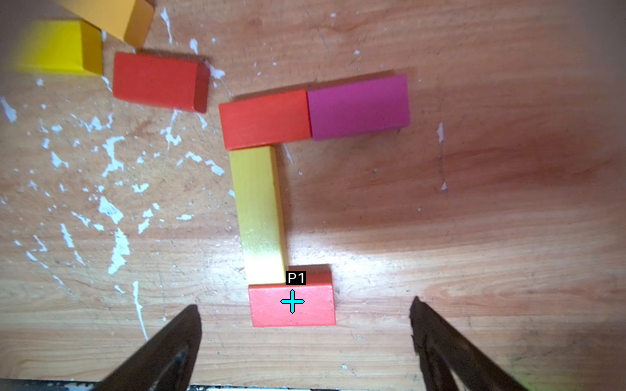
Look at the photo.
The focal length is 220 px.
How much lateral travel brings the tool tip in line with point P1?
left by 1.1 cm

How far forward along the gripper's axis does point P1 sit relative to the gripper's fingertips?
4.2 cm

